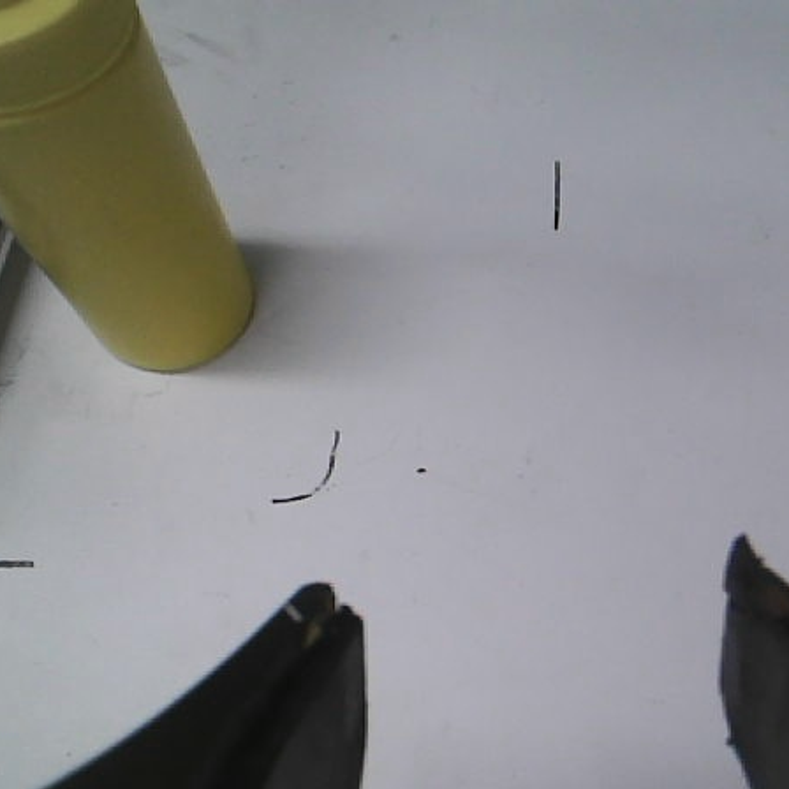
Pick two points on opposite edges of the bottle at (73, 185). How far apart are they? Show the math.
True size ≈ 6.0 cm
Opposite edges: (1, 216), (191, 137)
Size in pixels = √((191 - 1)² + (216 - 137)²) = 206 px
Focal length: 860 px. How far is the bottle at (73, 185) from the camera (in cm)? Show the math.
Depth = focal length · true size / size in pixels = 860 · 6.0 / 206 = 25.0 cm
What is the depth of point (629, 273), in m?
0.384
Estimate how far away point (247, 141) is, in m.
0.401
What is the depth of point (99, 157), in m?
0.241
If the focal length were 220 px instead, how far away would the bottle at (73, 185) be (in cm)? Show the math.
Depth = focal length · true size / size in pixels = 220 · 6.0 / 206 = 6.4 cm
